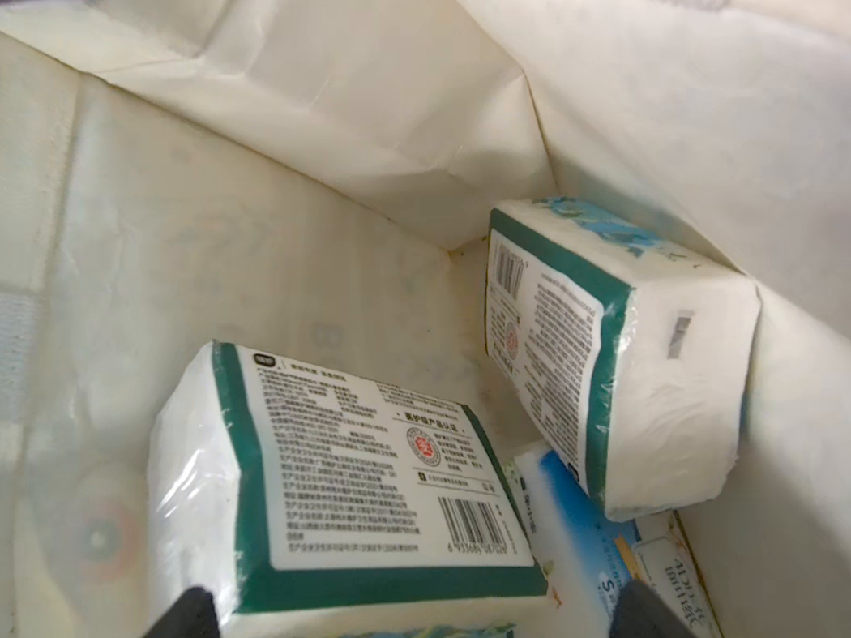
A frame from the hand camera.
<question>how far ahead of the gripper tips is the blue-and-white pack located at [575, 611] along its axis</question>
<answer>8.1 cm</answer>
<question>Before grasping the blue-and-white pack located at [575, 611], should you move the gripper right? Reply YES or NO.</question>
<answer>YES</answer>
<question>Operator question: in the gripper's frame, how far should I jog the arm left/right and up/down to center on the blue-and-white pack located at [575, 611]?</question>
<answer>6.8 cm right, 10.0 cm down</answer>
